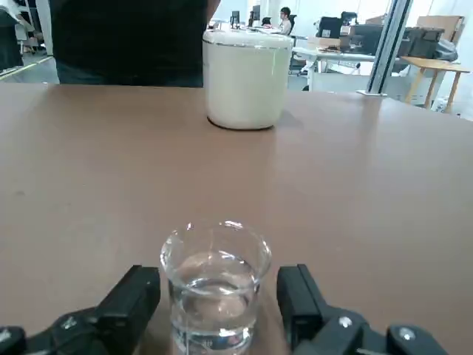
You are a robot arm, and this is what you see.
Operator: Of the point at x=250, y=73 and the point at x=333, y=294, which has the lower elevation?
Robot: the point at x=333, y=294
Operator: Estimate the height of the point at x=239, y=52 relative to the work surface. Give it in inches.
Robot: ~4.5 inches
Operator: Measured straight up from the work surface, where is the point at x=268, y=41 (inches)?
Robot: ~5.2 inches
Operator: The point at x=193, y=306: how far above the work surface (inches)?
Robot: ~1.6 inches
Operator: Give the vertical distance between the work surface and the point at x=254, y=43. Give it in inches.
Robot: ~5.0 inches
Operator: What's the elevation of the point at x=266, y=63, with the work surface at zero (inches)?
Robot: ~4.0 inches
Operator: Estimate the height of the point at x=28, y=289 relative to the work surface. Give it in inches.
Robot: ~0.0 inches
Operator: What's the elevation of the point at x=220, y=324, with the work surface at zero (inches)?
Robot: ~1.2 inches
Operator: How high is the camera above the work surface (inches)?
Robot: ~6.0 inches
